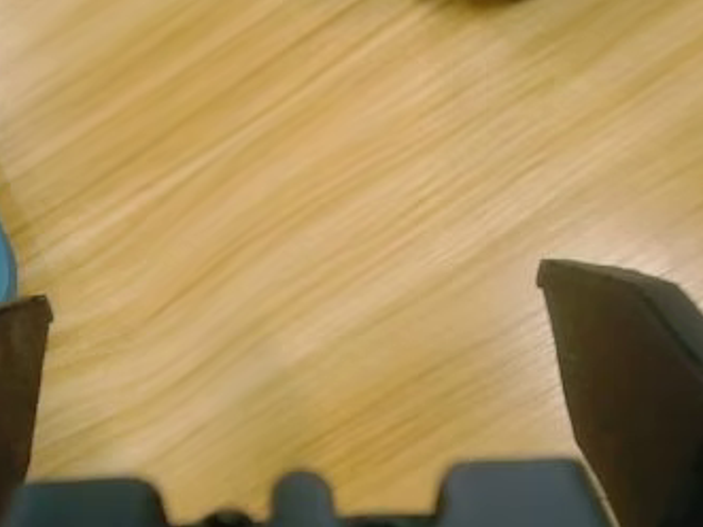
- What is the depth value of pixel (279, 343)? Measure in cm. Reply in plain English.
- The camera's distance to pixel (279, 343) comes out to 24.1 cm.
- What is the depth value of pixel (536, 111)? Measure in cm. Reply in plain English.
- The camera's distance to pixel (536, 111) comes out to 25.8 cm.
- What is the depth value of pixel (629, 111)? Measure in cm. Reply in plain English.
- The camera's distance to pixel (629, 111) comes out to 25.7 cm.
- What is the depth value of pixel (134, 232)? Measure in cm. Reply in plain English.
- The camera's distance to pixel (134, 232) comes out to 25.0 cm.
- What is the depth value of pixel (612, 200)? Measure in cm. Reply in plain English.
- The camera's distance to pixel (612, 200) comes out to 25.0 cm.
